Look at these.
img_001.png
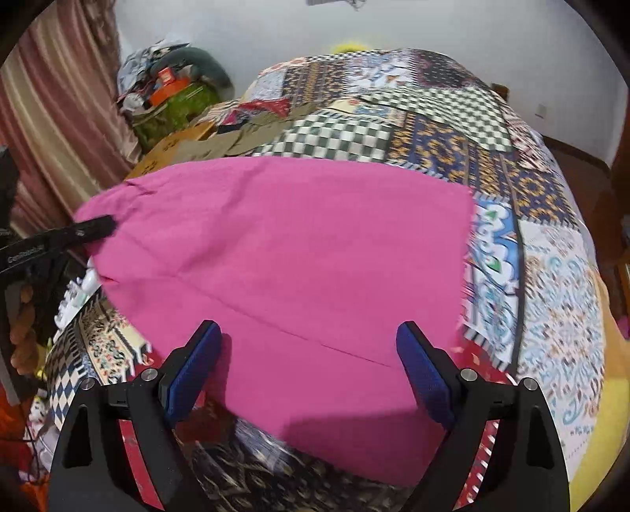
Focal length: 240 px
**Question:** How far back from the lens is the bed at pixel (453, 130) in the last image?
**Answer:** 28.0 cm

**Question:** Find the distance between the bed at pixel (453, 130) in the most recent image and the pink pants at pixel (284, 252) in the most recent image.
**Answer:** 33.1 cm

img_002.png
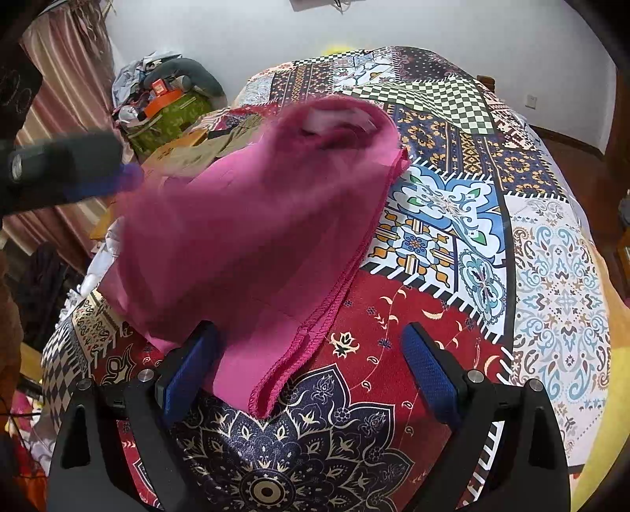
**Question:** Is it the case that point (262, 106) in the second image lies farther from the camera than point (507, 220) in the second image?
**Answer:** Yes

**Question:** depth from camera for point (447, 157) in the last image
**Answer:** 26.3 cm

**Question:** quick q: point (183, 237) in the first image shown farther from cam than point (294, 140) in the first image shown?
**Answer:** No

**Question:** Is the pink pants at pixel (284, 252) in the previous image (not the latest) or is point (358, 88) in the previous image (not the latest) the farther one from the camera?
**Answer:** Point (358, 88) in the previous image (not the latest)

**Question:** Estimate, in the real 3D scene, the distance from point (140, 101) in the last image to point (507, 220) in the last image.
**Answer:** 212.6 cm

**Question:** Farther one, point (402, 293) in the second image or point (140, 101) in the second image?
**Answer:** Point (140, 101) in the second image

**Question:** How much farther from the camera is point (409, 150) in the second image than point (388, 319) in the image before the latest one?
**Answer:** 14.6 cm

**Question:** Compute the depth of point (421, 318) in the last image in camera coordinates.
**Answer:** 11.9 cm

